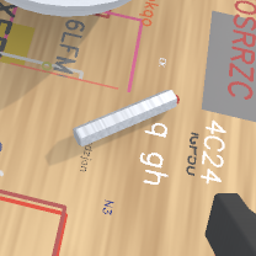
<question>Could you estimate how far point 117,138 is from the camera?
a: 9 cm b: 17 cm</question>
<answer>b</answer>
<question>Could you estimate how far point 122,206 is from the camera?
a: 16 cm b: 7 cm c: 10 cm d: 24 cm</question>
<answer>a</answer>
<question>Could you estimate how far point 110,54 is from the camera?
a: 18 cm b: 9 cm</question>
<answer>a</answer>
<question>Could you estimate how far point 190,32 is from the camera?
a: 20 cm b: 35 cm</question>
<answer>a</answer>
